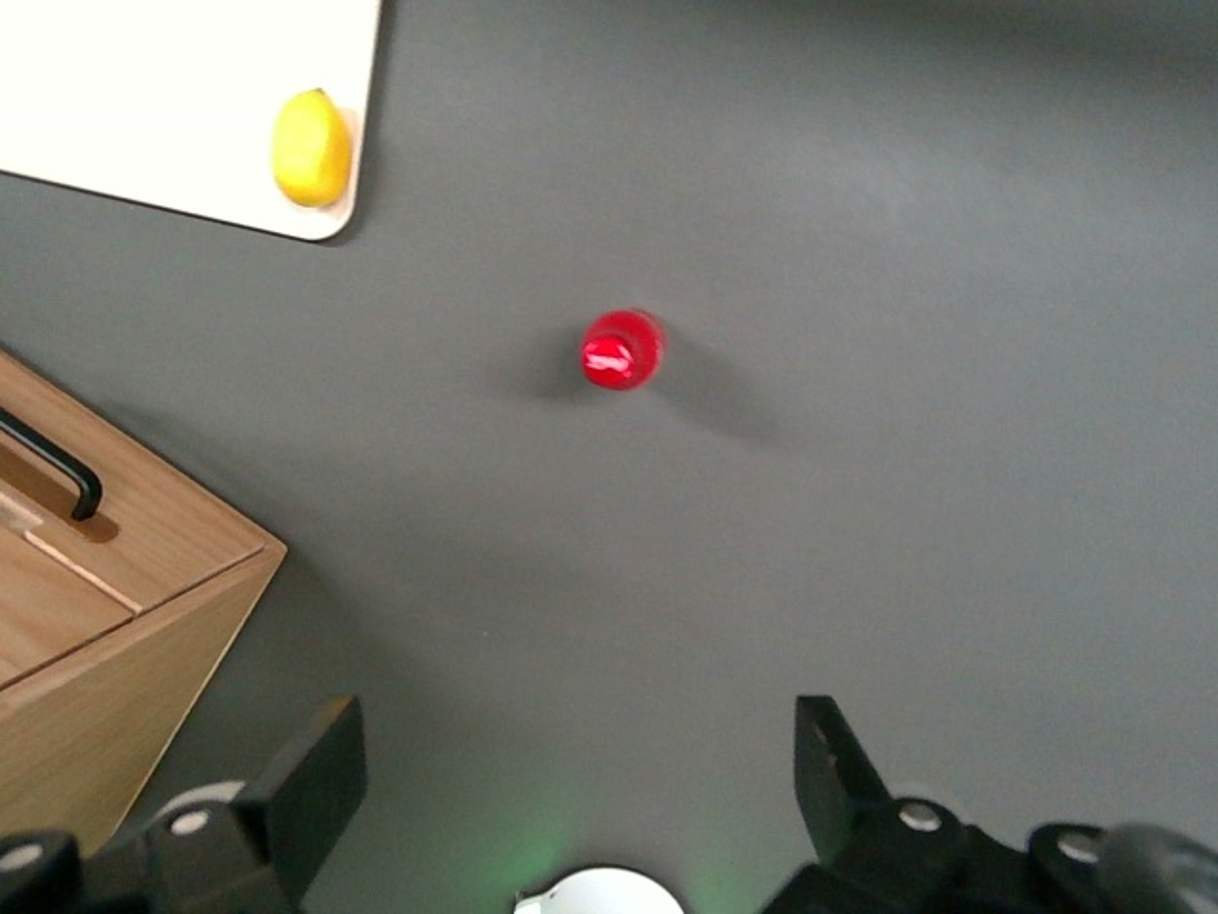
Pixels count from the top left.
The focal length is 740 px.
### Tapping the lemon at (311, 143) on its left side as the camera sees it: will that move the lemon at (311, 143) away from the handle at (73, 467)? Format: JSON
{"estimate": "yes"}

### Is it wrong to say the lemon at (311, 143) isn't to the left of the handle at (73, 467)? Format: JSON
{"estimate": "no"}

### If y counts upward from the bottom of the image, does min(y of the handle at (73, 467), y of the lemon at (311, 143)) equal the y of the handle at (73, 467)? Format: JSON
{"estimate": "yes"}

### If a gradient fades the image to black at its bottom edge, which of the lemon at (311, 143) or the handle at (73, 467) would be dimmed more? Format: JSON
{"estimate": "the handle"}

